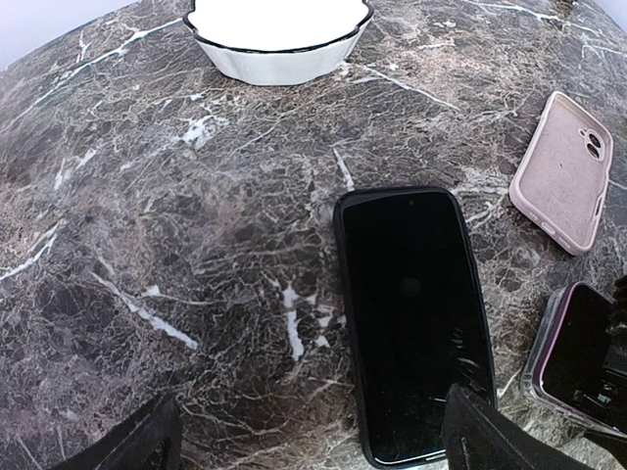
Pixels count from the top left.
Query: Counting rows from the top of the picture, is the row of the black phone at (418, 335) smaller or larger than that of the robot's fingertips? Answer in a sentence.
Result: The row number is smaller for the black phone at (418, 335).
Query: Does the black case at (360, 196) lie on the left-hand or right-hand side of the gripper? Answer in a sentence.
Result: The answer is right.
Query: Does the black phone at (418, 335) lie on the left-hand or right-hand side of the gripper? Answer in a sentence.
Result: The answer is right.
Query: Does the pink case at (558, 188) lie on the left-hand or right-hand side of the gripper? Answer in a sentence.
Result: The answer is right.
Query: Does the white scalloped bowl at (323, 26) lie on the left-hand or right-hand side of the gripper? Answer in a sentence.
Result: The answer is right.
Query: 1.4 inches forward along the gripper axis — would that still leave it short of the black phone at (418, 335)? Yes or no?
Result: yes
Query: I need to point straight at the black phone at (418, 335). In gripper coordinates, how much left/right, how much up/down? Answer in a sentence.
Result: It's 2.1 inches right and 0.9 inches down.
